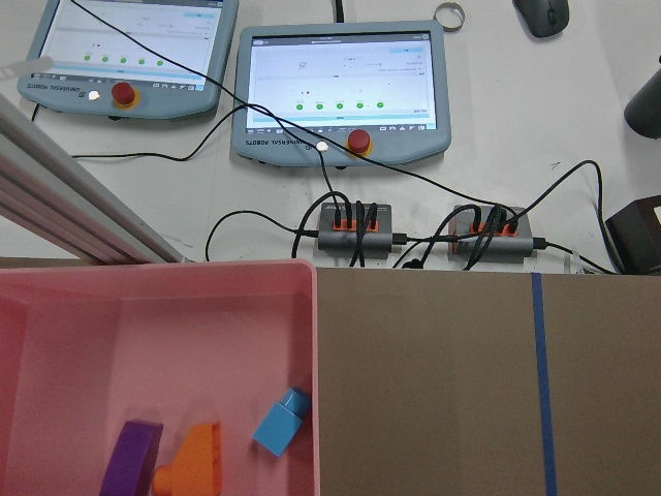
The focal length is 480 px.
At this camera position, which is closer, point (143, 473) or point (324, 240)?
point (143, 473)

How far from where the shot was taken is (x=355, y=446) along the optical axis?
18.11 inches

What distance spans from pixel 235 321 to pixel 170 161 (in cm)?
30.6

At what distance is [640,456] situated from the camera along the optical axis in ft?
1.474

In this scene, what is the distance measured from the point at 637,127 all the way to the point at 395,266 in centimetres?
40.0

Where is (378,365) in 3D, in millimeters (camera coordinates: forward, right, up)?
(483, 47, -120)

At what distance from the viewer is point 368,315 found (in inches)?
19.62

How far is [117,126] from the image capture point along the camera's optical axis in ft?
2.322

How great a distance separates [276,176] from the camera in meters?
0.673

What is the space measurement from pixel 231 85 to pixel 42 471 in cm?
54.0

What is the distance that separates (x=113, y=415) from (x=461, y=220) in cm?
45.6

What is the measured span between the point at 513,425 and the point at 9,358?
0.502m

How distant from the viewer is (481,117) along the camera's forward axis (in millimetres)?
689

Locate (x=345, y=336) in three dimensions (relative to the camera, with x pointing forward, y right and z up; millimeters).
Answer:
(493, 14, -93)

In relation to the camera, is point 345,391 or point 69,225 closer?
point 69,225

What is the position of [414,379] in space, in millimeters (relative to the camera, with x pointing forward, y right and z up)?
(477, 83, -133)

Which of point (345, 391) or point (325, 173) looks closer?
point (345, 391)

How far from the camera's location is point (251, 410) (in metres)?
0.470

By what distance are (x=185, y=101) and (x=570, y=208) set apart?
1.812ft

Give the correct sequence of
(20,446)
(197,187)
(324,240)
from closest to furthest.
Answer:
1. (20,446)
2. (324,240)
3. (197,187)

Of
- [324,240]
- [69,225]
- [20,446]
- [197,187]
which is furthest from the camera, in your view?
[197,187]

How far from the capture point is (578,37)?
2.382 ft

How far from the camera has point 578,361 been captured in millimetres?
478
